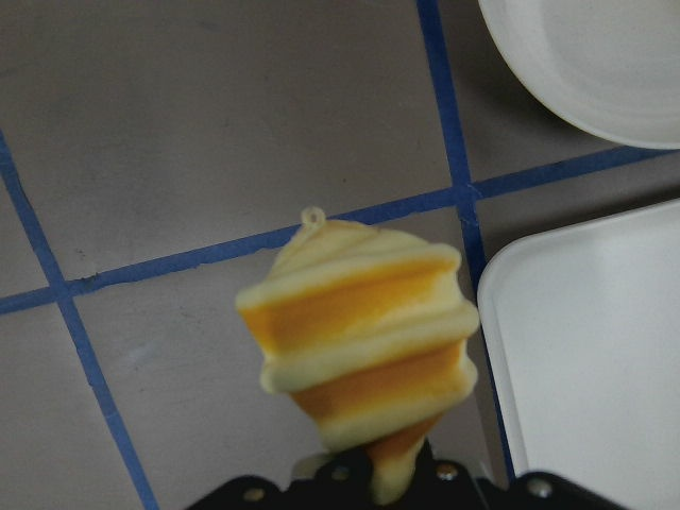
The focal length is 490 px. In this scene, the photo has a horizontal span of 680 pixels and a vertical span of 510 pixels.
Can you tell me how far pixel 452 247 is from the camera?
0.275 metres

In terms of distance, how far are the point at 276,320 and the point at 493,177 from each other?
0.183m

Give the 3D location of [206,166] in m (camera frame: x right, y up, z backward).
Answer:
(-0.073, 0.048, -0.268)

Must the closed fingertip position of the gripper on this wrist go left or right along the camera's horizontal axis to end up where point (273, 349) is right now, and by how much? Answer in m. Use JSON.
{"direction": "left", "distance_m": 0.029}

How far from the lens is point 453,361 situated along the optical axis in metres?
0.123

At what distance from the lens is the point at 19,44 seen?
25.4 centimetres

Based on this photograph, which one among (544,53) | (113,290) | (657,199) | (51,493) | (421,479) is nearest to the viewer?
(421,479)

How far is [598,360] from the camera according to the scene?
287 mm

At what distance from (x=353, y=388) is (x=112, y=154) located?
21.3 centimetres

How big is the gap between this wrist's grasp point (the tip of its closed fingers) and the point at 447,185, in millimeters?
150

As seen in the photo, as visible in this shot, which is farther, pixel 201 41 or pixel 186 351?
pixel 186 351

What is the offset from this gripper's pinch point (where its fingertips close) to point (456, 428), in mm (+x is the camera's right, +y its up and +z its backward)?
(59, -50, -146)

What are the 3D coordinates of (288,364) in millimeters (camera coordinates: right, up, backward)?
(-13, -27, -120)

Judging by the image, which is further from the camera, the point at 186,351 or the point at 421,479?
the point at 186,351

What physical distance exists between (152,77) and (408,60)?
132 mm

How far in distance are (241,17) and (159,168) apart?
89mm

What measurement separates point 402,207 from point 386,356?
162mm

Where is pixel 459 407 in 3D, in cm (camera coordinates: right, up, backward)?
(7.2, -9.3, -30.2)

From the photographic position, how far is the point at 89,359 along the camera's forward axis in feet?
0.985

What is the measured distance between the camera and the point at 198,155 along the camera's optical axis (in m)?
0.266

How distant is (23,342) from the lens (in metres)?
0.298

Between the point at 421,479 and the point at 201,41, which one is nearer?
the point at 421,479

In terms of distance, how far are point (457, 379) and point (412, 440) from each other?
0.070 feet

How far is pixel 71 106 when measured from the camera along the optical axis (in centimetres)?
26.1

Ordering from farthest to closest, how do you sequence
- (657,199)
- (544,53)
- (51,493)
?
(51,493) → (657,199) → (544,53)

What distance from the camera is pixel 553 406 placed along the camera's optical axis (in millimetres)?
296

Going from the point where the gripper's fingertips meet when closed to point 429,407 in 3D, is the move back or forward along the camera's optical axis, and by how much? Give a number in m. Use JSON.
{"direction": "back", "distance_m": 0.039}
